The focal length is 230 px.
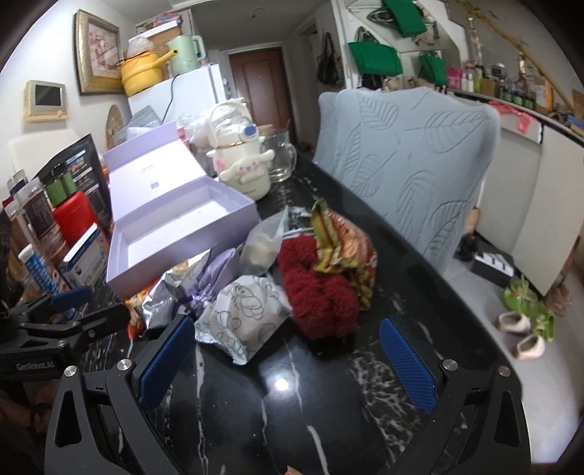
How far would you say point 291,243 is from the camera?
0.211m

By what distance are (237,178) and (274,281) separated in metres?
0.204

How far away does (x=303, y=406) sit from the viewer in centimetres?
14.0

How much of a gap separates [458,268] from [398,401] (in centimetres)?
136.4

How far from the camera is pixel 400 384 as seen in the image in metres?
0.137

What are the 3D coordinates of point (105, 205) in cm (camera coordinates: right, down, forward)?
(-46.0, -11.1, 42.2)

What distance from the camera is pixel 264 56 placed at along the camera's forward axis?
276.8cm

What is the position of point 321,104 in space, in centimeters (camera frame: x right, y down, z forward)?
(16.0, -68.2, 89.5)

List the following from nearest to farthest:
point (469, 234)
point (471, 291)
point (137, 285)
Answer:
point (137, 285) → point (471, 291) → point (469, 234)

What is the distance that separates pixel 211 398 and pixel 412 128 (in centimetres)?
50.7

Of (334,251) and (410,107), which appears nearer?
(334,251)

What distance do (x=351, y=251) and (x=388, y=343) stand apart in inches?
3.49

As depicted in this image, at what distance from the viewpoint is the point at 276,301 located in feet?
0.587

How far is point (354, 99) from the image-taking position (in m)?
0.454

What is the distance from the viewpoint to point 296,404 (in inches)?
5.58

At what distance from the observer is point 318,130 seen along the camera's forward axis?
9.930 ft

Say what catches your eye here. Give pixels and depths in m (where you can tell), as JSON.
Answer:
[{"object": "white patterned packet", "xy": [248, 311], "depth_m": 0.169}, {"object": "glass mug", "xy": [279, 161]}, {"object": "grey leaf-pattern chair", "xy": [409, 161], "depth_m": 0.350}, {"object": "green-orange packet", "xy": [343, 241], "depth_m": 0.187}]

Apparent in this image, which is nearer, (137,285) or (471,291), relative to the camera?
(137,285)
